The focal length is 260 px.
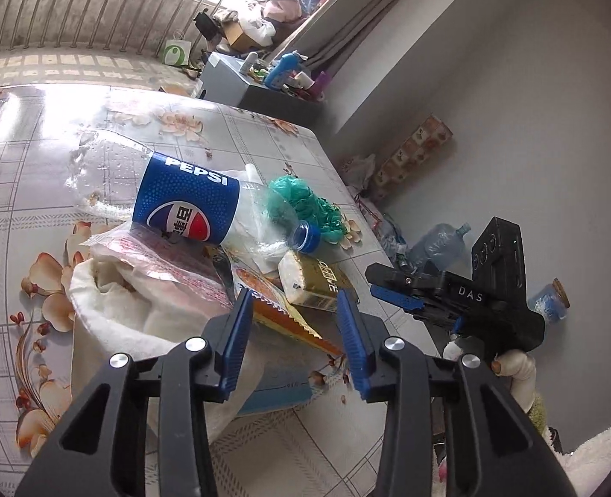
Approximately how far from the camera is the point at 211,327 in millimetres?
91

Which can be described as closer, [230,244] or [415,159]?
[230,244]

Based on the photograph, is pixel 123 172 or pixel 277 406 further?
pixel 123 172

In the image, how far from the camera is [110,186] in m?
0.189

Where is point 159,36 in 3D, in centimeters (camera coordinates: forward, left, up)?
(130.3, 113.6, 163.5)

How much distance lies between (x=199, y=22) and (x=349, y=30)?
37.33 inches

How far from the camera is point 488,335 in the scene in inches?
6.61

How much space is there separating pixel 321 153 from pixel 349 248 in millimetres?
264

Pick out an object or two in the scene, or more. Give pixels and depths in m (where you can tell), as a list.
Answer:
- orange snack wrapper (278, 314): 0.155 m
- floral table (4, 199)
- green plastic bag (308, 203): 0.272 m
- clear bag (175, 264)
- empty Pepsi bottle (184, 203): 0.172 m
- water jug (440, 246)

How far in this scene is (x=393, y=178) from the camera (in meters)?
1.614

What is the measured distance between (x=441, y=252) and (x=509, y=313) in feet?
4.691

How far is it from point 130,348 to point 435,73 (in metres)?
1.844

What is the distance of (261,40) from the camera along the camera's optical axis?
44.23 inches

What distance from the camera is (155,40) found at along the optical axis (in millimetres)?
1305

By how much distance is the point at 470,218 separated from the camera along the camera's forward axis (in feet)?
4.809

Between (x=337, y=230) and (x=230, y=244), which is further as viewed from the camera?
(x=337, y=230)

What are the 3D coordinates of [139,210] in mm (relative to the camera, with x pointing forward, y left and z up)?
(161, 120, 26)

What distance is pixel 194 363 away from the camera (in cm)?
7.1
